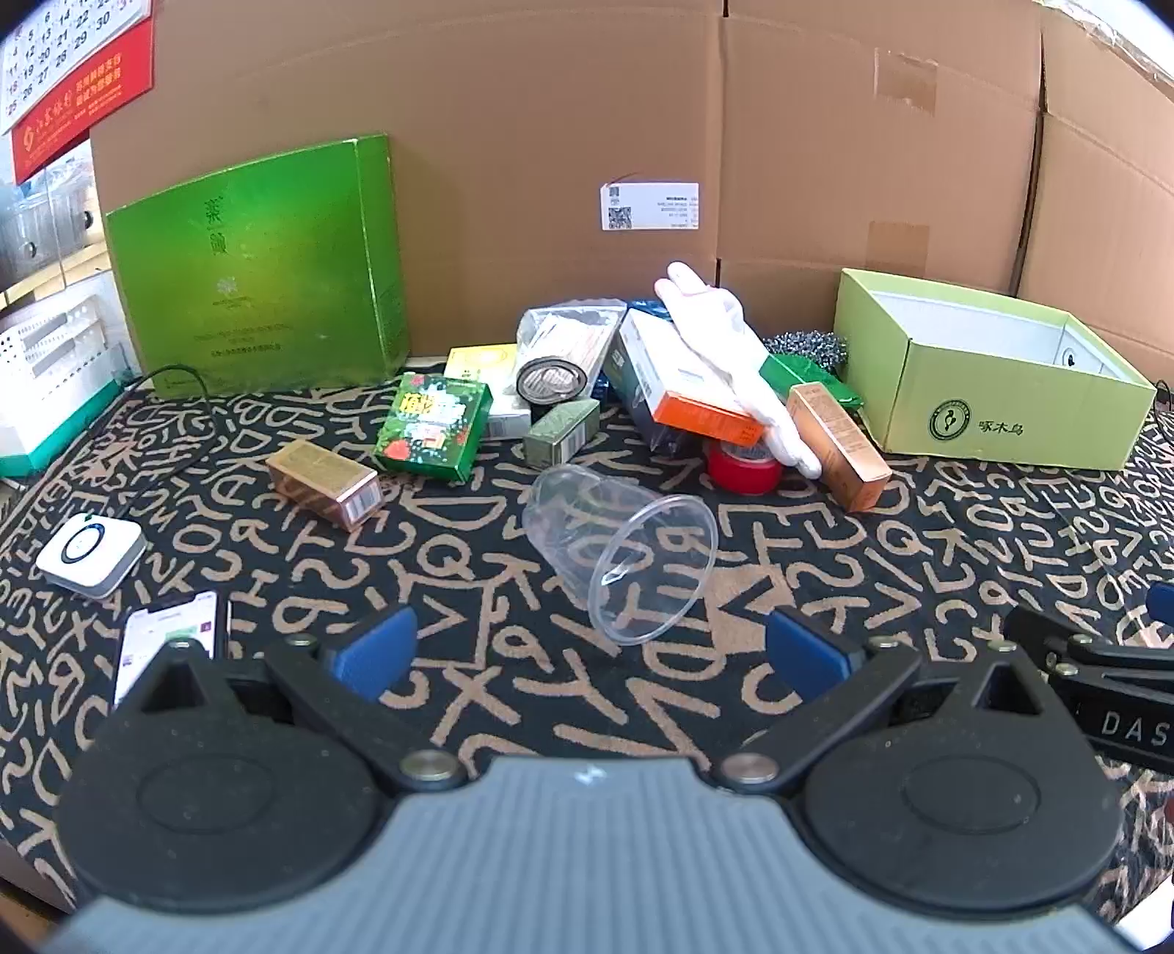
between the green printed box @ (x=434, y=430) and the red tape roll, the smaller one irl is the red tape roll.
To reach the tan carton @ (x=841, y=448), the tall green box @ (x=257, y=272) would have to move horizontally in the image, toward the right.
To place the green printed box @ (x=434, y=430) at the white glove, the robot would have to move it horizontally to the right in the image.
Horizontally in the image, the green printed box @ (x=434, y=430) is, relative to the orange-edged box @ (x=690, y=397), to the left.
